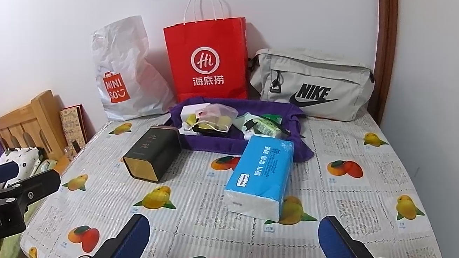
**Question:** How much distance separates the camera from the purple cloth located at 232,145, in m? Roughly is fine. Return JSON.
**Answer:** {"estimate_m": 0.47}

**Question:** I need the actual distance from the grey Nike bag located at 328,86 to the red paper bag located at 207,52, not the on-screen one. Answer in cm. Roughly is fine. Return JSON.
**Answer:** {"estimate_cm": 36}

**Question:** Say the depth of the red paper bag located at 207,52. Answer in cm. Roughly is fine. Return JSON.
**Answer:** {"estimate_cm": 57}

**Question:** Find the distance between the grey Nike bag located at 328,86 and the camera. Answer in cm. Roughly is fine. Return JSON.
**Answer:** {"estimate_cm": 54}

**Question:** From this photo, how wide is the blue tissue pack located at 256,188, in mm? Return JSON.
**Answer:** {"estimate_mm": 89}

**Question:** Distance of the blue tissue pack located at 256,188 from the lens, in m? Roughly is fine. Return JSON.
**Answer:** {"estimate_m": 0.33}

